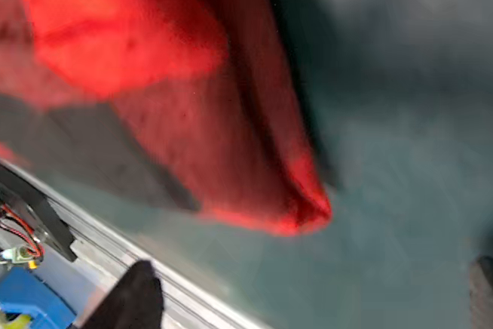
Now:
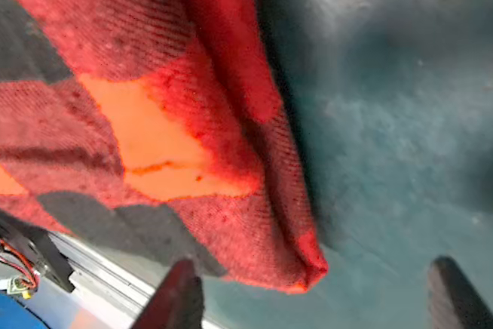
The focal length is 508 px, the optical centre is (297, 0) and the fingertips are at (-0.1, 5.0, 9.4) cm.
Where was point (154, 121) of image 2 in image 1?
out of view
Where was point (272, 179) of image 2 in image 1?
[243, 61]
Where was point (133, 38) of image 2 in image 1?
out of view
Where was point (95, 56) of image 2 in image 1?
out of view
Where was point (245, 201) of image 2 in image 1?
[203, 84]
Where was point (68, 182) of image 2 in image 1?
out of view
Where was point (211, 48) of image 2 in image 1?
out of view
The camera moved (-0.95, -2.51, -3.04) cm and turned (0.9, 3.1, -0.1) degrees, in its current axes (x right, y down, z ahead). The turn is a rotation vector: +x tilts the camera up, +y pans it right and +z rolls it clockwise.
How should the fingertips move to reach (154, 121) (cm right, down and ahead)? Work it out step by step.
In image 1: out of view, so can't triangulate
Depth ≈ 8.8 cm
Right of the camera = (x − centre x) × depth ÷ focal length = (154 − 297) × 8.8 ÷ 508 = -2.5 cm
Down from the camera = (y − centre y) × depth ÷ focal length = (121 − 0) × 8.8 ÷ 508 = 2.1 cm
Offset = (right, down, depth) − fingertips = (-2.5, 2.1, 8.8) − (-0.1, 5.0, 9.4) = (-2.4, -2.9, -0.6) cm
Between the fingers? no
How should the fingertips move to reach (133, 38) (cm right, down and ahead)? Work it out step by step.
In image 1: out of view, so can't triangulate
Depth ≈ 7.9 cm
Right of the camera = (x − centre x) × depth ÷ focal length = (133 − 297) × 7.9 ÷ 508 = -2.6 cm
Down from the camera = (y − centre y) × depth ÷ focal length = (38 − 0) × 7.9 ÷ 508 = 0.6 cm
Offset = (right, down, depth) − fingertips = (-2.6, 0.6, 7.9) − (-0.1, 5.0, 9.4) = (-2.5, -4.4, -1.5) cm
Between the fingers? no
